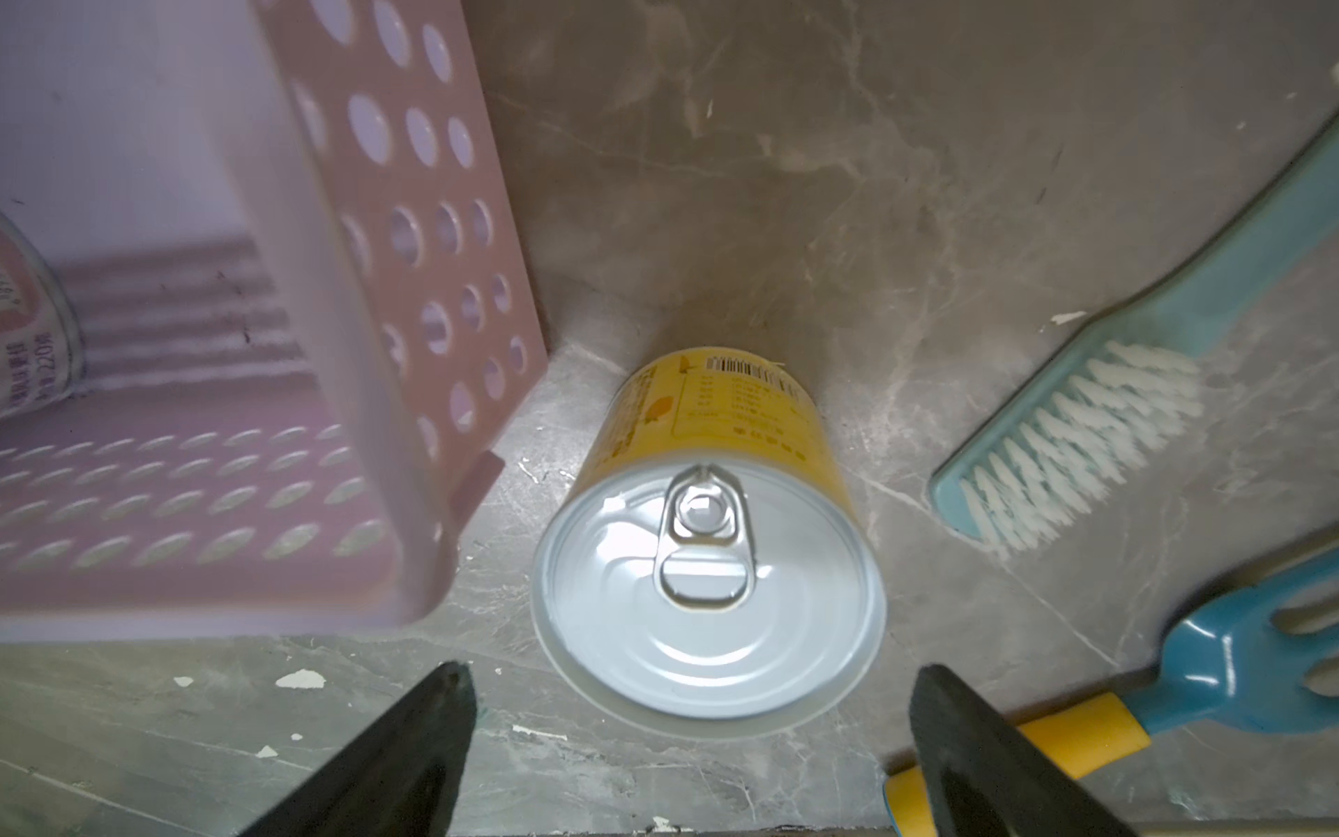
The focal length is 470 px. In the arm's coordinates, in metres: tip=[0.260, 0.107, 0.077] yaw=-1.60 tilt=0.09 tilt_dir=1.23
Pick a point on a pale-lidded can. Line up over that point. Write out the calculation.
Pale-lidded can: at (708, 605)
Spot straight below the gripper: (689, 631)
Gap right in the picture ≈ 0.005 m
Gap up in the picture ≈ 0.008 m
Picture right, in the arm's axes = (cos(yaw), sin(yaw)) = (cos(-1.60), sin(-1.60)) = (-0.029, -1.000)
Picture up, in the arm's axes = (-sin(yaw), cos(yaw)) = (1.000, -0.029)
Move = gap right × picture right + gap up × picture up = 0.005 × (-0.029, -1.000) + 0.008 × (1.000, -0.029) = (0.008, -0.005) m
New position = tip + move = (0.260, 0.107) + (0.008, -0.005) = (0.268, 0.102) m
Length of the move = √(0.008² + (-0.005)²) = 0.009 m
Lined up before moving (within 0.02 m)? 0.009 < 0.02, so yes
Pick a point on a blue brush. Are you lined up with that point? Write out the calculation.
Blue brush: at (1104, 405)
Spot straight below the gripper: (689, 631)
Gap right in the picture ≈ 0.109 m
Gap up in the picture ≈ 0.035 m
Picture right, in the arm's axes = (cos(yaw), sin(yaw)) = (cos(-1.60), sin(-1.60)) = (-0.029, -1.000)
Picture up, in the arm's axes = (-sin(yaw), cos(yaw)) = (1.000, -0.029)
Move = gap right × picture right + gap up × picture up = 0.109 × (-0.029, -1.000) + 0.035 × (1.000, -0.029) = (0.032, -0.110) m
New position = tip + move = (0.260, 0.107) + (0.032, -0.110) = (0.292, -0.003) m
Length of the move = √(0.032² + (-0.110)²) = 0.115 m
Lined up (within 0.02 m)? 0.115 ≥ 0.02, so no
